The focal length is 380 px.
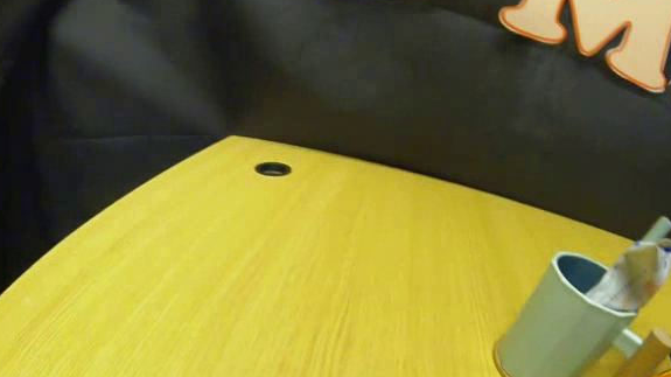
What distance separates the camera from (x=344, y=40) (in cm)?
56.8

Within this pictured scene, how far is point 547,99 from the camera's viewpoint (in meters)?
0.544

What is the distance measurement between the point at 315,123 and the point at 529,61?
36.7 centimetres

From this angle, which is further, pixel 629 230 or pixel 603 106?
pixel 629 230

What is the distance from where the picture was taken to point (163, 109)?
0.605 m

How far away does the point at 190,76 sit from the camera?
0.600 meters

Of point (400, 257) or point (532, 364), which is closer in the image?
point (532, 364)

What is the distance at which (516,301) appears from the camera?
1.084ft

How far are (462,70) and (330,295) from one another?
458mm

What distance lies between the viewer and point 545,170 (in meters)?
0.584

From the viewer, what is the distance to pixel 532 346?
8.27 inches

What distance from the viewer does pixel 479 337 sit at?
0.269m

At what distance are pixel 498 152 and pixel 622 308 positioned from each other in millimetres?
455

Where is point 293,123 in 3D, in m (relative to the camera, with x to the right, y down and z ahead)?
(-0.074, -0.129, 0.632)

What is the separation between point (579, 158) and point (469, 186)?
8.32 inches

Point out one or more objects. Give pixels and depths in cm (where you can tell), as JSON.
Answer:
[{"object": "crumpled toothpaste", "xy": [635, 278], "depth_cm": 16.6}, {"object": "pale green cup", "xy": [556, 334], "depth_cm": 19.6}, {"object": "round wooden handle", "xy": [631, 371], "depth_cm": 16.6}, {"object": "toothbrush", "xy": [656, 231]}, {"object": "yellow wooden table", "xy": [226, 323], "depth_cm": 24.5}]

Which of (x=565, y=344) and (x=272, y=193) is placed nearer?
(x=565, y=344)

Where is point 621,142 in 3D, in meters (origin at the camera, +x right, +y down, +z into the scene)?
(0.497, -0.134, 0.536)
